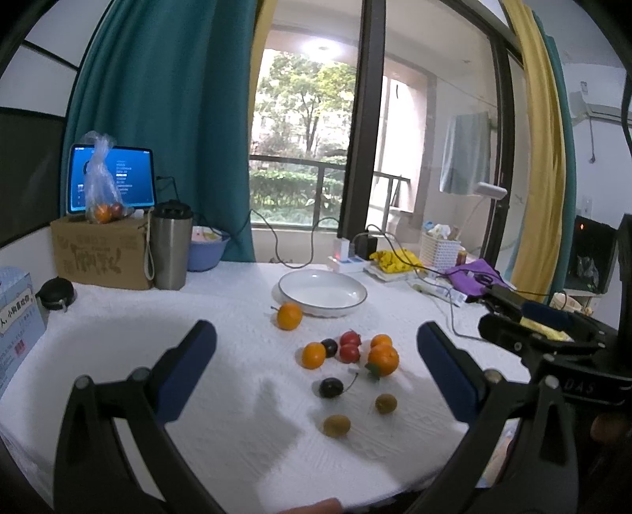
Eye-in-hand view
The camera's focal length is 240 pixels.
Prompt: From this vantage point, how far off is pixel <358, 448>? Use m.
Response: 0.179 m

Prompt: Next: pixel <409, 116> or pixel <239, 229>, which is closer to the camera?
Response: pixel <239, 229>

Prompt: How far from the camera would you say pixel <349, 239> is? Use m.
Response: 0.763 m

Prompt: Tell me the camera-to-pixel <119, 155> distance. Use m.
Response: 0.401 m

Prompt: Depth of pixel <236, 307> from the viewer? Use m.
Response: 0.411 m

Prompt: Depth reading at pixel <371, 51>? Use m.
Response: 0.565 m

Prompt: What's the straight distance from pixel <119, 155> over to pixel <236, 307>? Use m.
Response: 0.467 m

